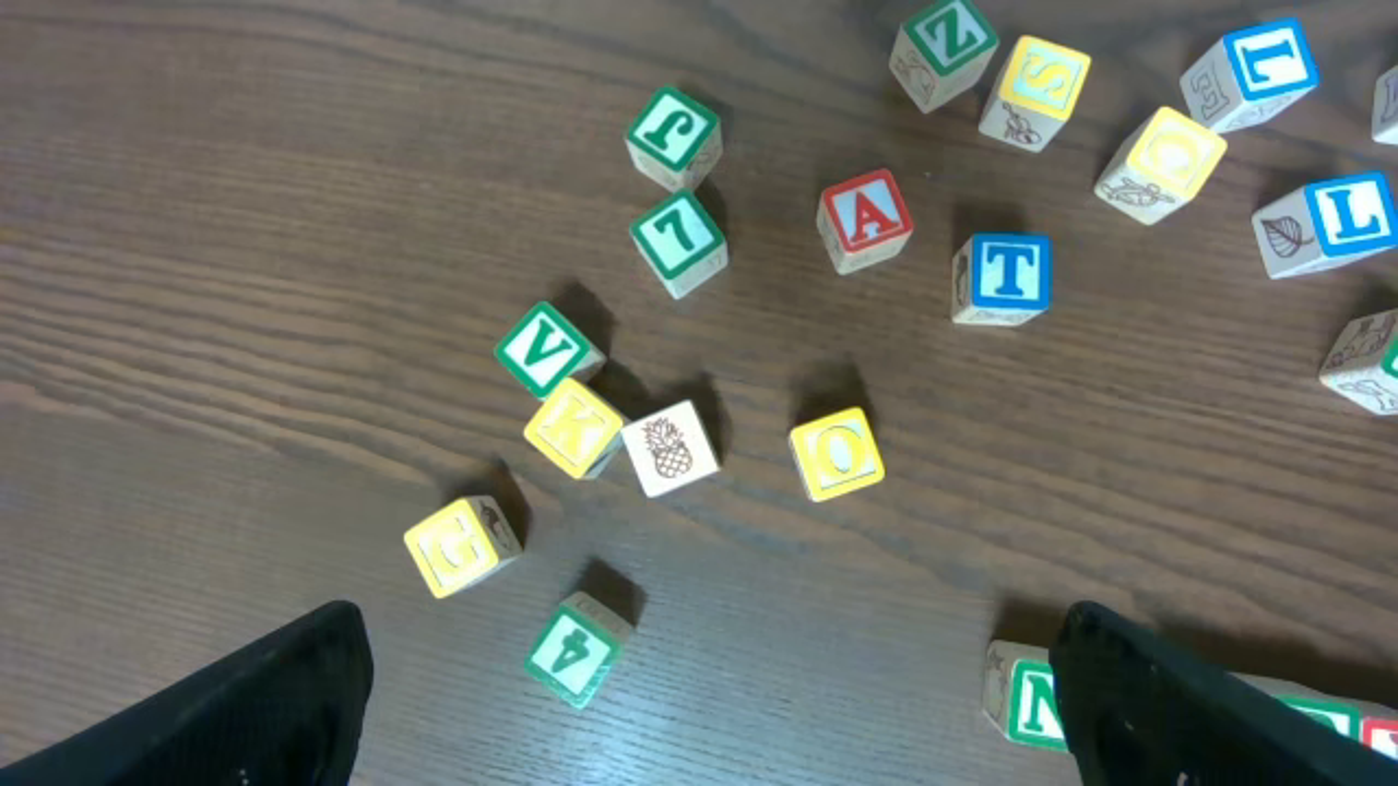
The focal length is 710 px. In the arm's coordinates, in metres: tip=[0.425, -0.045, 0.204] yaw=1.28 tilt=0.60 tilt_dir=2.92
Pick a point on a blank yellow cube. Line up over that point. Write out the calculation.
Blank yellow cube: pixel (464, 544)
Where the gripper would land: (726, 544)
Gap right in the picture ≈ -0.102 m
Gap up in the picture ≈ 0.001 m
Picture right, in the arm's axes = (cos(yaw), sin(yaw)) = (cos(1.28), sin(1.28)) = (0.287, 0.958)
Picture up, in the arm's axes = (-sin(yaw), cos(yaw)) = (-0.958, 0.287)
Move = gap right * picture right + gap up * picture up = -0.102 * (0.287, 0.958) + 0.001 * (-0.958, 0.287) = (-0.030, -0.097) m
Target = tip + move = (0.425, -0.045) + (-0.030, -0.097) = (0.395, -0.142) m
Distance to move = sqrt((-0.030)^2 + (-0.097)^2) = 0.102 m
Already lined up (within 0.02 m)? 0.102 >= 0.02, so no
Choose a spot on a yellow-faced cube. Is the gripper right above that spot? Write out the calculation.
Yellow-faced cube: pixel (833, 444)
Where the gripper would land: (726, 544)
Gap right in the picture ≈ 0.042 m
Gap up in the picture ≈ 0.041 m
Picture right, in the arm's axes = (cos(yaw), sin(yaw)) = (cos(1.28), sin(1.28)) = (0.287, 0.958)
Picture up, in the arm's axes = (-sin(yaw), cos(yaw)) = (-0.958, 0.287)
Move = gap right * picture right + gap up * picture up = 0.042 * (0.287, 0.958) + 0.041 * (-0.958, 0.287) = (-0.027, 0.052) m
Target = tip + move = (0.425, -0.045) + (-0.027, 0.052) = (0.398, 0.007) m
Distance to move = sqrt((-0.027)^2 + 0.052^2) = 0.059 m
Lined up (within 0.02 m)? 0.059 >= 0.02, so no
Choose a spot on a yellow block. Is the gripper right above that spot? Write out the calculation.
Yellow block: pixel (1045, 66)
Where the gripper would land: (726, 544)
Gap right in the picture ≈ 0.131 m
Gap up in the picture ≈ 0.194 m
Picture right, in the arm's axes = (cos(yaw), sin(yaw)) = (cos(1.28), sin(1.28)) = (0.287, 0.958)
Picture up, in the arm's axes = (-sin(yaw), cos(yaw)) = (-0.958, 0.287)
Move = gap right * picture right + gap up * picture up = 0.131 * (0.287, 0.958) + 0.194 * (-0.958, 0.287) = (-0.148, 0.181) m
Target = tip + move = (0.425, -0.045) + (-0.148, 0.181) = (0.277, 0.136) m
Distance to move = sqrt((-0.148)^2 + 0.181^2) = 0.234 m
Lined up (within 0.02 m)? 0.234 >= 0.02, so no
